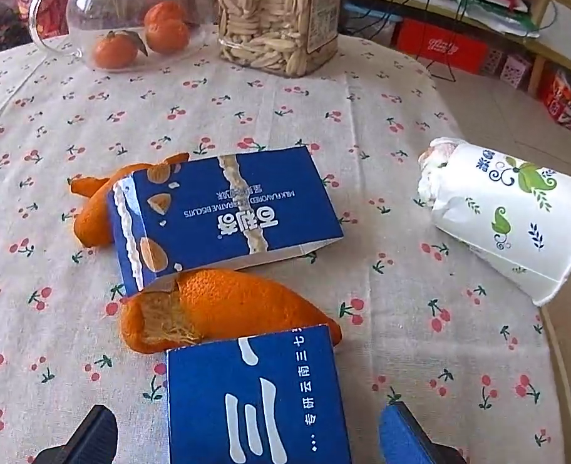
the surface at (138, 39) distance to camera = 295 mm.
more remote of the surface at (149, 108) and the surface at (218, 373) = The surface at (149, 108).
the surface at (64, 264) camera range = 182 mm.
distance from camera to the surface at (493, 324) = 185 mm.
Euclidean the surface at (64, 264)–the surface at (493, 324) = 235 mm.
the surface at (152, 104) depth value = 272 mm.
